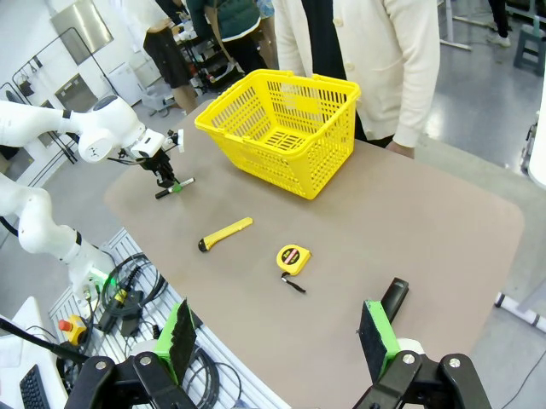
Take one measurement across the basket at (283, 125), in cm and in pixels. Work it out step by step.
Real span ≈ 27.5 cm
Edge pixels: (255, 176), (300, 78)
Span in the image = √((300 - 255)² + (176 - 78)²) = 108 px
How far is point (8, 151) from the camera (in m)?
3.040
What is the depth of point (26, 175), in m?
3.373
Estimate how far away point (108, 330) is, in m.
0.830
